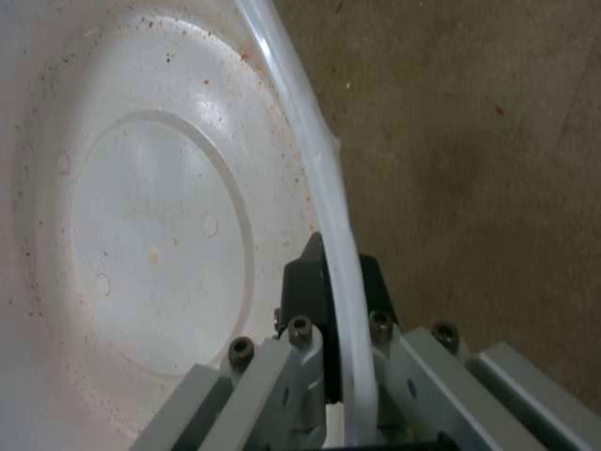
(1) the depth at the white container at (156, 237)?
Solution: around 0.195 metres
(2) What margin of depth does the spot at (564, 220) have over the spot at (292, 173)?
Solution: around 0.389 metres
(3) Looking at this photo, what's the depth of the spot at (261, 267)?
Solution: around 0.184 metres
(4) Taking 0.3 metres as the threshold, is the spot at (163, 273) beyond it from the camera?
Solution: no
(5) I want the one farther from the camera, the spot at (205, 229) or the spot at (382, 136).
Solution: the spot at (382, 136)
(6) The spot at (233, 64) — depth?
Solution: around 0.163 metres
